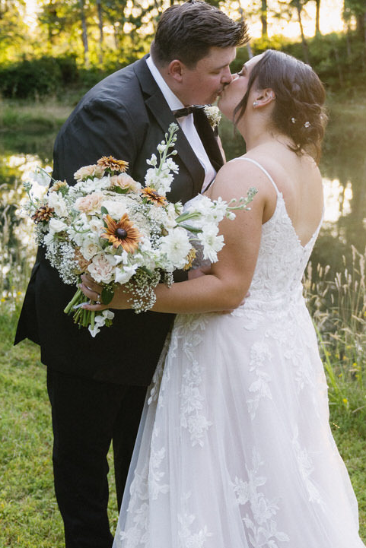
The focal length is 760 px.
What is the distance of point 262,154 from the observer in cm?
278

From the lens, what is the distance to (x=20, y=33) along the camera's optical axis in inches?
1235

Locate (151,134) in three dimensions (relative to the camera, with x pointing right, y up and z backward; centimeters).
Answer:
(-12, 53, -288)

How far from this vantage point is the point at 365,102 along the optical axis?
25992mm

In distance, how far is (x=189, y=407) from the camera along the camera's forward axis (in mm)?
2896

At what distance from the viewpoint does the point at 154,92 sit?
2911 mm

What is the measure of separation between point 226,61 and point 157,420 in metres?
1.40

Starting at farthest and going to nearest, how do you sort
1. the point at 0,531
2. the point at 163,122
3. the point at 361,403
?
1. the point at 361,403
2. the point at 0,531
3. the point at 163,122

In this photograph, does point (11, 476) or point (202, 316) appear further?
point (11, 476)

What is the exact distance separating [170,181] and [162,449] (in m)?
1.07

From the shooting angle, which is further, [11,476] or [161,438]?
[11,476]

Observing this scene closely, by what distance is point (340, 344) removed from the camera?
6618mm

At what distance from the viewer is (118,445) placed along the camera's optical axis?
349 centimetres

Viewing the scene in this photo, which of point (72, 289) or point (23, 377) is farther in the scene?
point (23, 377)

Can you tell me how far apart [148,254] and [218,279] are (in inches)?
20.5

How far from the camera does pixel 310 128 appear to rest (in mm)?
2824

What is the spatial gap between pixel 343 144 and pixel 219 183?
17970 millimetres

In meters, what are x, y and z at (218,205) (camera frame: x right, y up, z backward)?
(0.11, 0.21, -2.35)

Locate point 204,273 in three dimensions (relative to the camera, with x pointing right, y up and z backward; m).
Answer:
(0.08, 0.01, -2.79)

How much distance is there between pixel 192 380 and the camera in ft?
9.55

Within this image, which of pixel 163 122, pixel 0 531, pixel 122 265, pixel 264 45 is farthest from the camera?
pixel 264 45

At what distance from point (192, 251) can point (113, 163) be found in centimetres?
37

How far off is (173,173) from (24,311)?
0.88 metres
